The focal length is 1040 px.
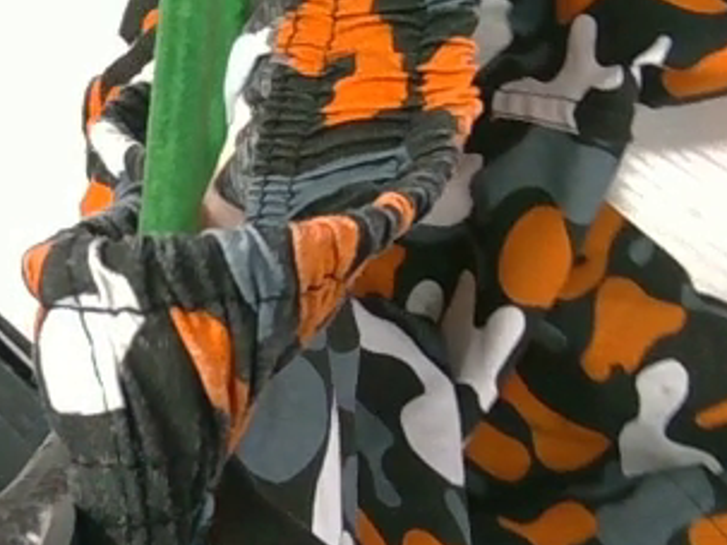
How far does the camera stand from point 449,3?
137 mm

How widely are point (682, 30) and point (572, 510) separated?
0.521 ft

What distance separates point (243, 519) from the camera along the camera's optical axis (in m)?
0.095

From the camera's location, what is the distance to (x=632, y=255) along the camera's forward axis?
363mm

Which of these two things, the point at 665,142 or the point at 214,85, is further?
the point at 665,142

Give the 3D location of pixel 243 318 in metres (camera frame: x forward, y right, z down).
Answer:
(0.093, -0.011, 0.004)

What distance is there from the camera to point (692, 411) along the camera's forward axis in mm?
350

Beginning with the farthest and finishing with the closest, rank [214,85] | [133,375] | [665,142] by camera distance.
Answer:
[665,142]
[214,85]
[133,375]

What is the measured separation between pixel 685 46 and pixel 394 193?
258mm

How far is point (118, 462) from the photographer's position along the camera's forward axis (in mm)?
84

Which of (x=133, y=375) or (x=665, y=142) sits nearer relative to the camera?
(x=133, y=375)

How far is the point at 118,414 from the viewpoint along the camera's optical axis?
8.4cm

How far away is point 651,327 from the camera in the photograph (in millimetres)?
355

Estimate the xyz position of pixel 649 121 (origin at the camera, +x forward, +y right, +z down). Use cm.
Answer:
(36.9, 9.2, -5.0)

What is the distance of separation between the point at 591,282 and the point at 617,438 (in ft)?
0.168

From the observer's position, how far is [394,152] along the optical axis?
12.8 cm

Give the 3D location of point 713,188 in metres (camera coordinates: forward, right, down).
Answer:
(0.364, 0.110, -0.027)

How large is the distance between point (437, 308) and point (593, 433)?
6.4 centimetres

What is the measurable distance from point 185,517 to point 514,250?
0.284 m

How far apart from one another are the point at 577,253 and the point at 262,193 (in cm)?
25.1

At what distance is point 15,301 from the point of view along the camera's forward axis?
1.365ft

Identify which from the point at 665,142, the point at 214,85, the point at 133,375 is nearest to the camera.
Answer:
the point at 133,375
